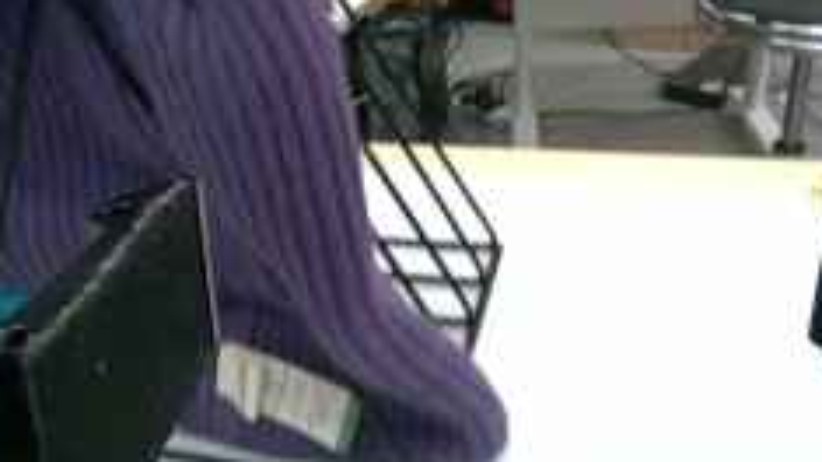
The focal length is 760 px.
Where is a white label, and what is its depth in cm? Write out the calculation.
Pixel: (271, 390)
Edge pixels: (276, 420), (296, 367)
Apparent size = √((296 - 276)² + (420 - 367)²) = 57 px
Physical size ≈ 2.1 cm
Depth = focal length × physical size / apparent size = 760 × 2.1 / 57 = 28.0 cm
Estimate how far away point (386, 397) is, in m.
0.260
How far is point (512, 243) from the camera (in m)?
0.403
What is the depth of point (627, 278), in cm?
36.7
